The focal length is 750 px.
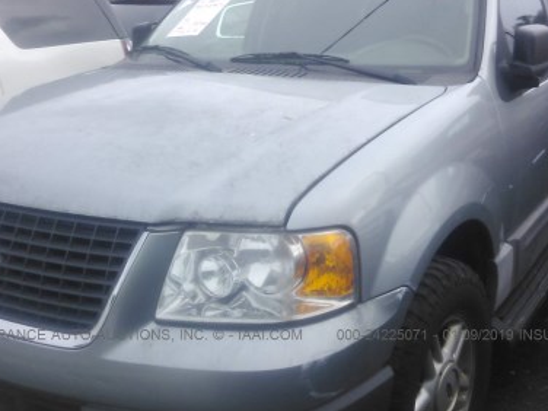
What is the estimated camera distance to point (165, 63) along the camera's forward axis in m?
3.43

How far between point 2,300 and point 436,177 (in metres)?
1.31

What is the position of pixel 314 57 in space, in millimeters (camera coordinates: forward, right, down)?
(3100, 167, -615)

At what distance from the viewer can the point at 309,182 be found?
201 cm

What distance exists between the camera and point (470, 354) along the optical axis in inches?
103

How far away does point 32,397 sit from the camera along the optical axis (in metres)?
2.05

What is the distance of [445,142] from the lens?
94.9 inches

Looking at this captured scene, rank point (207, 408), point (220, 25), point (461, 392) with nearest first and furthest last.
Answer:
point (207, 408) < point (461, 392) < point (220, 25)

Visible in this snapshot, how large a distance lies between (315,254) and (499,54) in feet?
4.84

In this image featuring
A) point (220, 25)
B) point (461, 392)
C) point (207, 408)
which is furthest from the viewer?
point (220, 25)

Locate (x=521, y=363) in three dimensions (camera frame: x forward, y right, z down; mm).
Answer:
(3480, 1147, 734)

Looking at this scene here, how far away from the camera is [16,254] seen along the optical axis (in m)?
2.12

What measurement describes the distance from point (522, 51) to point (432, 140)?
2.58ft

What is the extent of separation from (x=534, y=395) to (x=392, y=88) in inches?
59.1

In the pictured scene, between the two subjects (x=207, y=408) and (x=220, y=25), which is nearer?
(x=207, y=408)

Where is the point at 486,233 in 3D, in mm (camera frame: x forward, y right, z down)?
(2671, 761, 102)

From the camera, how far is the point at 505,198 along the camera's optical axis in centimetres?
284

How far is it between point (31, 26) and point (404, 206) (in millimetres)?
3114

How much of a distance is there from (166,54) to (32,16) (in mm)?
1451

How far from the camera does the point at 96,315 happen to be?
1.99 m

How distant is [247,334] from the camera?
1.90 meters

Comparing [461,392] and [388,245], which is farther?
[461,392]

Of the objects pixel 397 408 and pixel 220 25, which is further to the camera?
pixel 220 25
